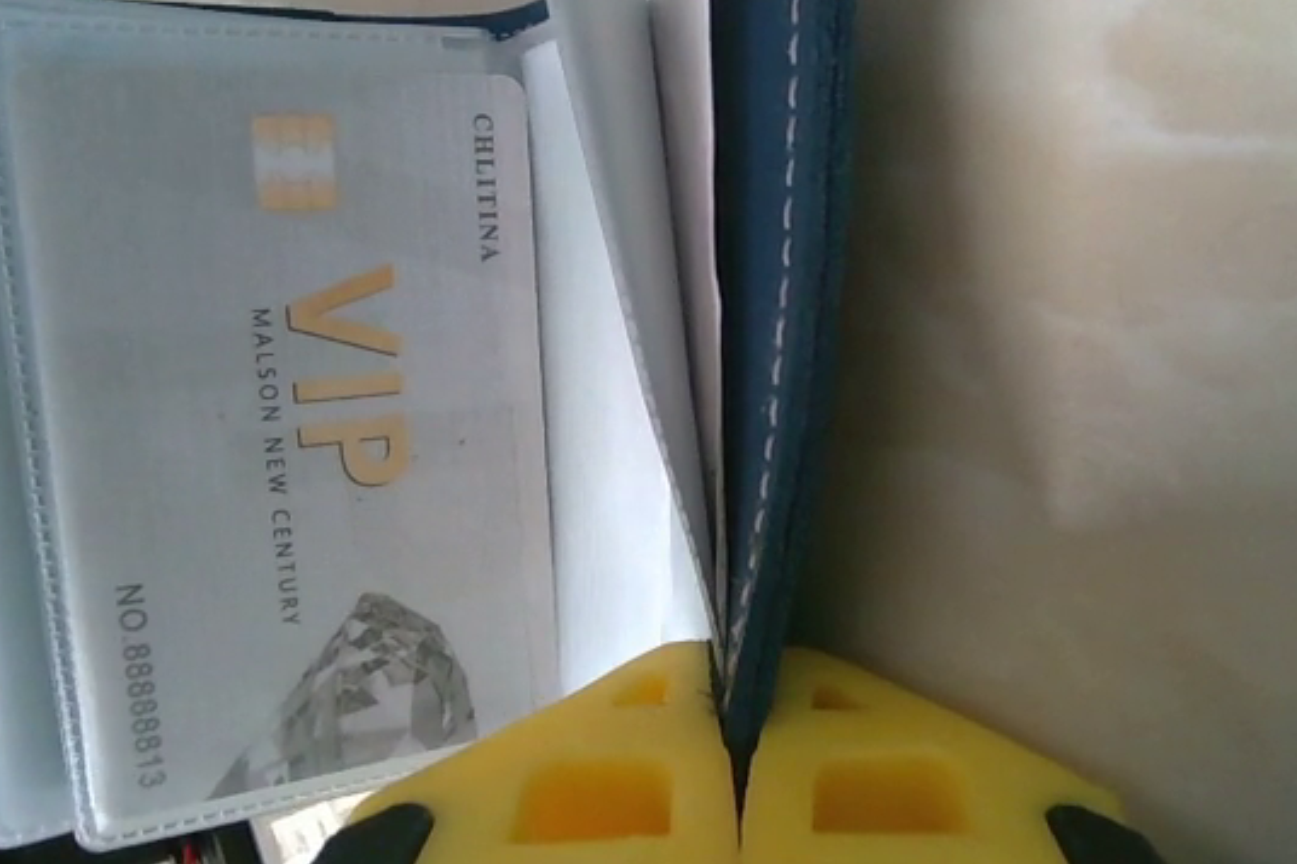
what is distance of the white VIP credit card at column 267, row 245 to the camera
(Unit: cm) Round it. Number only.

10

